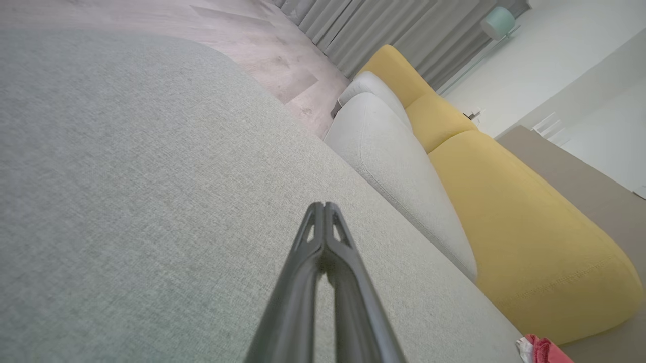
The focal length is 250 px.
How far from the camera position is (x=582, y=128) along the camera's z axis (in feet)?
4.84

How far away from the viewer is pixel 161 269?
0.441ft

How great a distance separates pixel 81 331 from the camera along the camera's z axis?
10.1 centimetres

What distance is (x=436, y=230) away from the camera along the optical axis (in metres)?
0.67

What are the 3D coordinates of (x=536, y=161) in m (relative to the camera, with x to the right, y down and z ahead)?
(1.163, -0.168, 1.307)

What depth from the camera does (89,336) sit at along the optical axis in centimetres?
10.2

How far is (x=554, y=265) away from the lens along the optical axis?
2.124ft

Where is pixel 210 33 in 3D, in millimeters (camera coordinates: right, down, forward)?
(-577, -815, 1238)

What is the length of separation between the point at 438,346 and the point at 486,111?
227.1 centimetres

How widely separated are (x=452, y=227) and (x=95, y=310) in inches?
31.84

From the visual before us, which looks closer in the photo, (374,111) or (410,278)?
(410,278)

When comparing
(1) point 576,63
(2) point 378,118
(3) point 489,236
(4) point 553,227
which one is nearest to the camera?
(4) point 553,227

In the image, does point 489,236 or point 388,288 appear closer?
point 388,288

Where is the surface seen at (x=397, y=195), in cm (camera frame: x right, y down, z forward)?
(18.8, 0.8, 62.5)

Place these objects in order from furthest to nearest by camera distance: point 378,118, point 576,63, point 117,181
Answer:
point 576,63 → point 378,118 → point 117,181

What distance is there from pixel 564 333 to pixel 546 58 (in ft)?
6.88

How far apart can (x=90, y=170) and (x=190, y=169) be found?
5.9cm

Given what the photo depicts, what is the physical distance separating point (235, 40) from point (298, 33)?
1776 mm

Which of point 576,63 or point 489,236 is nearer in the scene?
point 489,236

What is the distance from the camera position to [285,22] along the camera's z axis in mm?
2698

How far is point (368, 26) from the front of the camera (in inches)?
119.65

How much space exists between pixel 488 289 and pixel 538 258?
16.6 centimetres

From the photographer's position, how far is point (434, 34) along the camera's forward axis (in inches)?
117.00
